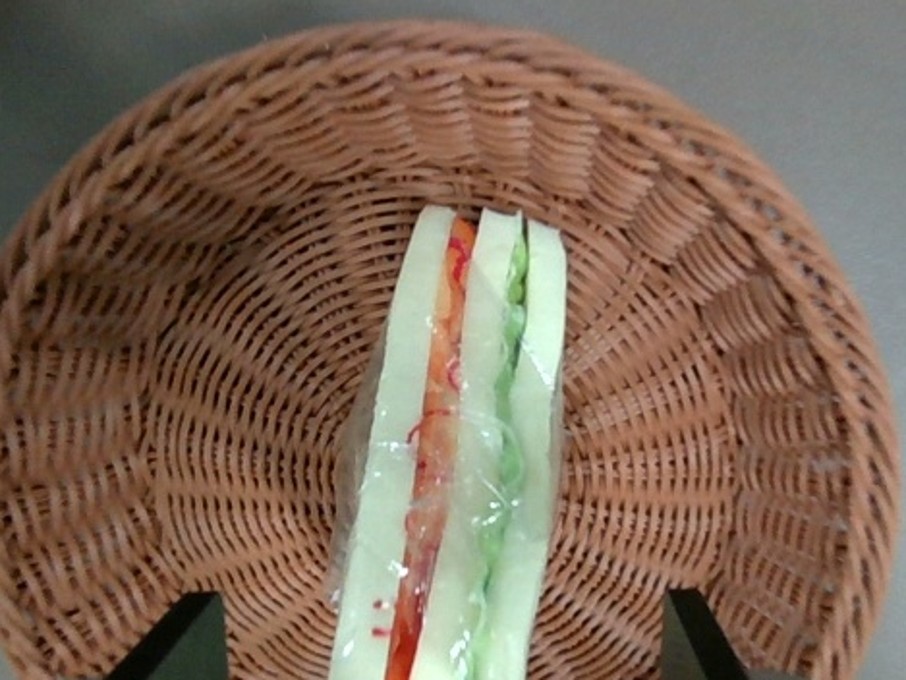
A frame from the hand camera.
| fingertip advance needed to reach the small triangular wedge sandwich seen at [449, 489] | 3 cm. |
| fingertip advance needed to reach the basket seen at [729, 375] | 11 cm. |
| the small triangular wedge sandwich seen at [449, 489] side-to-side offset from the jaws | Left by 1 cm. |
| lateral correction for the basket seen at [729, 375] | Right by 8 cm. |
